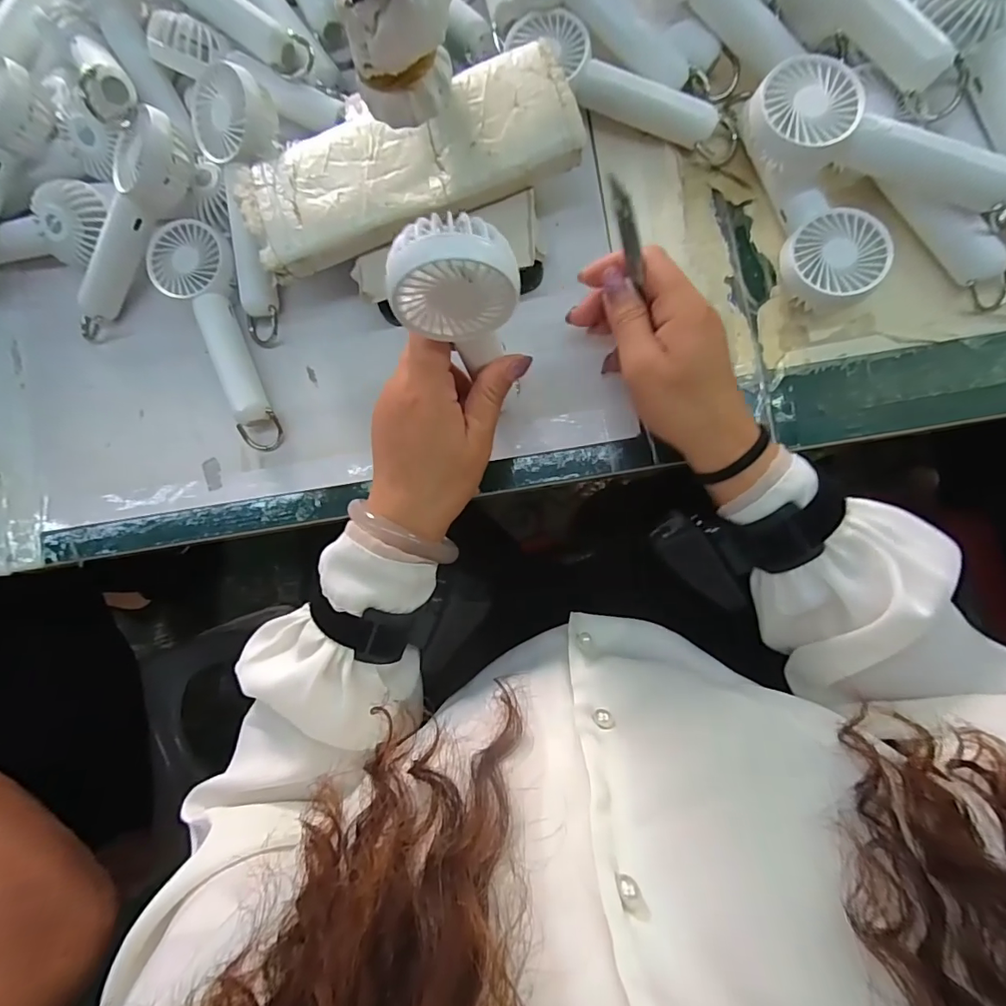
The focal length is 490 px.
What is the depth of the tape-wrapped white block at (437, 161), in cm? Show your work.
Opposite edges: (252, 233), (575, 95)
True span ≈ 22.5 cm
Span in the image = √((575 − 252)² + (233 − 95)²) = 351 px
Distance from the camera = focal length × true span / span in the image = 490 × 22.5 / 351 = 31.4 cm
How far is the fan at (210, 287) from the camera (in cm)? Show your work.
Opposite edges: (189, 218), (255, 449)
True span ≈ 17.2 cm
Span in the image = √((255 − 189)² + (449 − 218)²) = 240 px
Distance from the camera = focal length × true span / span in the image = 490 × 17.2 / 240 = 35.1 cm
